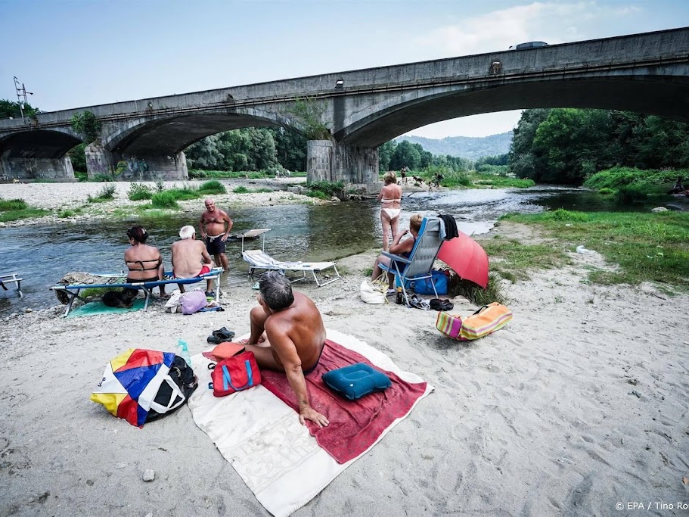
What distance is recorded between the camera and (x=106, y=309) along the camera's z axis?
5318 mm

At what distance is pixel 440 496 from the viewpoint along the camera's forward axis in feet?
6.90

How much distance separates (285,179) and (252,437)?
3683 cm

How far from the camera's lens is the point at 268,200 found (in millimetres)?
21013

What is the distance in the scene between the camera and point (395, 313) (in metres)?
4.86

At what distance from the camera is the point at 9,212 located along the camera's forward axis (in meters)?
14.9

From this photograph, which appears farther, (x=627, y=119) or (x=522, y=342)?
(x=627, y=119)

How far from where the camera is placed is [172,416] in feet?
8.69

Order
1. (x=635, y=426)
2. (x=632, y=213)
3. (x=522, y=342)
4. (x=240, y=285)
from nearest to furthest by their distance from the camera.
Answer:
(x=635, y=426) < (x=522, y=342) < (x=240, y=285) < (x=632, y=213)

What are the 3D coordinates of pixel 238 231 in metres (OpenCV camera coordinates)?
(-4.09, -1.05, 13.24)

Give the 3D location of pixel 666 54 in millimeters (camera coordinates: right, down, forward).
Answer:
(13779, -8754, 15325)

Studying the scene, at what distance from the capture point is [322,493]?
2.10 m

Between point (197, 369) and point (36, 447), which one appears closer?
point (36, 447)

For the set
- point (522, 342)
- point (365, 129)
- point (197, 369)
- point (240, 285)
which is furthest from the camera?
point (365, 129)

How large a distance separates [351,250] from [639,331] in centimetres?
684

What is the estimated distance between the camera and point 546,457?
2354 millimetres

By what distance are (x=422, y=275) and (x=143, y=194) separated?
755 inches

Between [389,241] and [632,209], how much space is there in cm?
1402

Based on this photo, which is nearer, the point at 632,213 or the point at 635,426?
the point at 635,426

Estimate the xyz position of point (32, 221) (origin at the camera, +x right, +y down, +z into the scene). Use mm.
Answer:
(-12943, -1539, 13950)

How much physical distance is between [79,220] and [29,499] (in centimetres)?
1608

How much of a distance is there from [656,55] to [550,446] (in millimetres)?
20362

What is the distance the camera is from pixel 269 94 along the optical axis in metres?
24.6
